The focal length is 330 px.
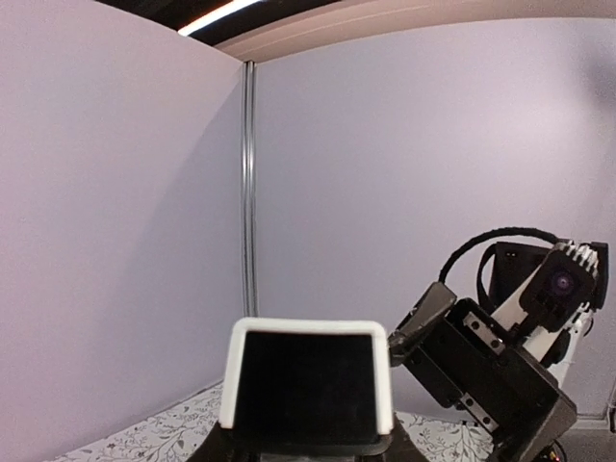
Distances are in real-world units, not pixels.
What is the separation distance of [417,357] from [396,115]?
0.630 metres

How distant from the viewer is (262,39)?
2592mm

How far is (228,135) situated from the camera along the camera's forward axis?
34.60 inches

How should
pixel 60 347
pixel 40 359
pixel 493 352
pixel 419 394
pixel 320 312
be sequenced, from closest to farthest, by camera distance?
pixel 493 352 < pixel 40 359 < pixel 60 347 < pixel 419 394 < pixel 320 312

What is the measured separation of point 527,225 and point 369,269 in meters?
0.385

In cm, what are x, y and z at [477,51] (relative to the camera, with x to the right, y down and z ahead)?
(39.2, -39.7, 60.3)

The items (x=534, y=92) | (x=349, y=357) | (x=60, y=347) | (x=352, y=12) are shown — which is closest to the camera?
(x=349, y=357)

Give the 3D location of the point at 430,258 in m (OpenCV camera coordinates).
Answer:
(0.282, 0.072, 0.701)

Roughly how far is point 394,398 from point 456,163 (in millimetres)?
585

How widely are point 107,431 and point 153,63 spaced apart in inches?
33.34

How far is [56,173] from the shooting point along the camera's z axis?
1.587 feet

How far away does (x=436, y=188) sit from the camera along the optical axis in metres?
0.685

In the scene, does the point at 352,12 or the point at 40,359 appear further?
the point at 352,12

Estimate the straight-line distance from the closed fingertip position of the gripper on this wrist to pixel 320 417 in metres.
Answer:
0.038

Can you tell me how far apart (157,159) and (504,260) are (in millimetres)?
693

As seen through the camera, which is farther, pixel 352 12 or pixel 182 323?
pixel 352 12

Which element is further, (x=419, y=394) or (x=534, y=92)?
(x=419, y=394)

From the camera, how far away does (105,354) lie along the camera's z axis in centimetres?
56.7

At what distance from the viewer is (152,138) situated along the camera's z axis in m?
0.669

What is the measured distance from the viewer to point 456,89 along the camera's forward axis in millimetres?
640

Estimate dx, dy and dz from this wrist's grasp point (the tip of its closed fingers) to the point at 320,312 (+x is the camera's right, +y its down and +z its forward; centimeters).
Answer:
(3.9, 17.8, 76.5)

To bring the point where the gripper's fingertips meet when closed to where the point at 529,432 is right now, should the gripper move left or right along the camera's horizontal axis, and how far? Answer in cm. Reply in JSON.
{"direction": "right", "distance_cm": 13.0}

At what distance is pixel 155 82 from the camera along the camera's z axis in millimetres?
658

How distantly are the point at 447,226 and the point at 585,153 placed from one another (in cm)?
36.0

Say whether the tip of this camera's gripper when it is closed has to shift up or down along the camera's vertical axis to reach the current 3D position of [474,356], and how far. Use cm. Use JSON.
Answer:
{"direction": "down", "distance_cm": 3.6}

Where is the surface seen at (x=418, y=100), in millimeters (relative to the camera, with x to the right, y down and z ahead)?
(260, -290, 689)

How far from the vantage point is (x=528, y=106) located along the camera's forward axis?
56.0cm
